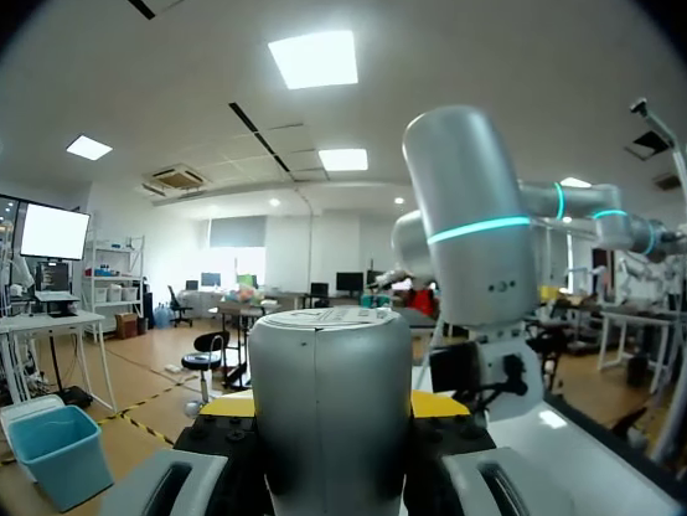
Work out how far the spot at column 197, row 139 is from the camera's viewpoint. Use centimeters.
253.1 cm.

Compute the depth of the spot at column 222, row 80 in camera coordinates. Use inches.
65.1 in.

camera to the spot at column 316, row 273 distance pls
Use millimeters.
5005 mm.

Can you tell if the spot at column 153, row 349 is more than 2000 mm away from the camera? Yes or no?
Yes.

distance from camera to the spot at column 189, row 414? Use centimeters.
144.0 cm.

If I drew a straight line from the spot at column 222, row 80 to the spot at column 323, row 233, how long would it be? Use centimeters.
364.1 cm.

